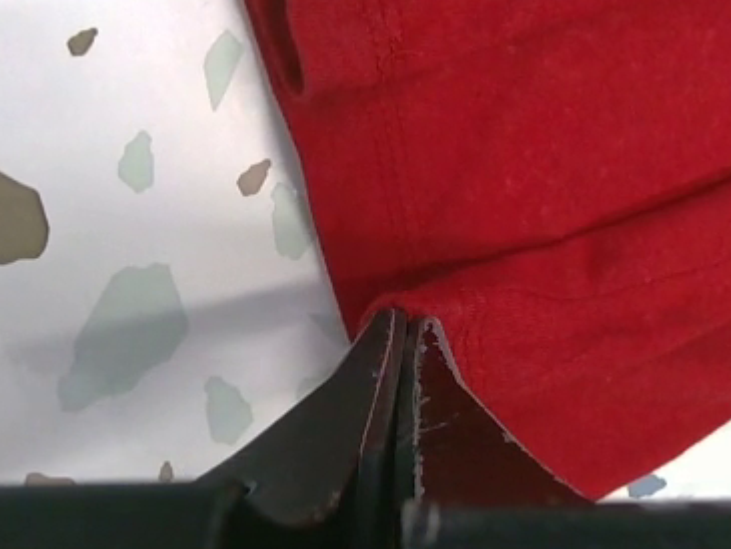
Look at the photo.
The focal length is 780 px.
Prompt: So how far is the point at (x=177, y=347) from the point at (x=355, y=113) (centimeters)? Return JSON.
Response: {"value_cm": 6.3}

Prompt: distance from camera to the point at (x=633, y=467) (centimeters)? Return JSON.
Response: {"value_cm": 22.3}

Prompt: Could you check if the point at (x=133, y=417) is closer to the camera than 30 cm? Return JSON.
Response: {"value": true}

